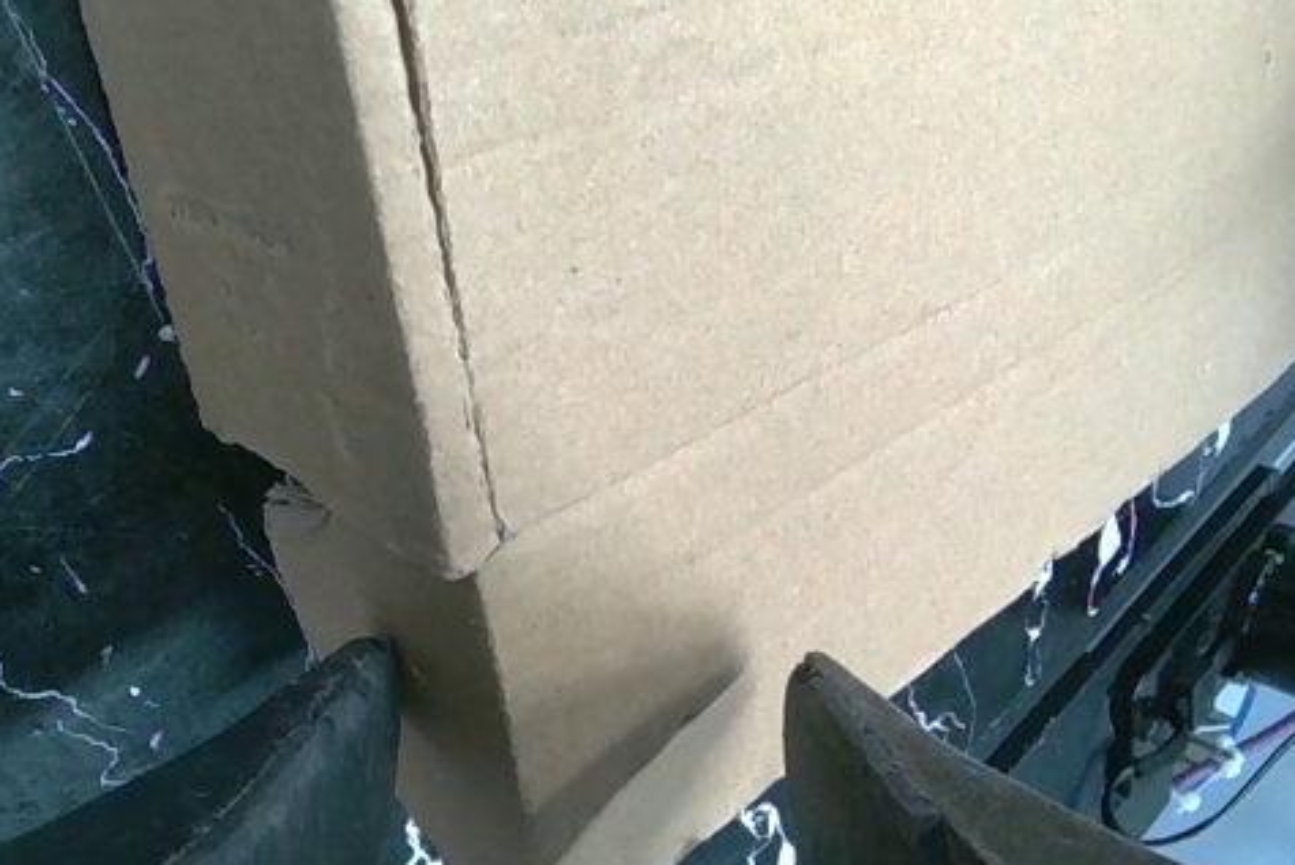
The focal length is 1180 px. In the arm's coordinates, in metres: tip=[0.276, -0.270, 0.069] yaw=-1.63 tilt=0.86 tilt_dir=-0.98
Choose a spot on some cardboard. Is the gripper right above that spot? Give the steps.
Cardboard: pixel (751, 211)
Going straight down, the gripper lands at: (587, 669)
Gap right in the picture ≈ 0.012 m
Gap up in the picture ≈ 0.057 m
Picture right, in the arm's axes = (cos(yaw), sin(yaw)) = (cos(-1.63), sin(-1.63)) = (-0.059, -0.998)
Picture up, in the arm's axes = (-sin(yaw), cos(yaw)) = (0.998, -0.059)
Move = gap right × picture right + gap up × picture up = 0.012 × (-0.059, -0.998) + 0.057 × (0.998, -0.059) = (0.056, -0.015) m
New position = tip + move = (0.276, -0.270) + (0.056, -0.015) = (0.332, -0.285) m
Distance to move = √(0.056² + (-0.015)²) = 0.058 m
Lined up (within 0.02 m)? 0.058 ≥ 0.02, so no
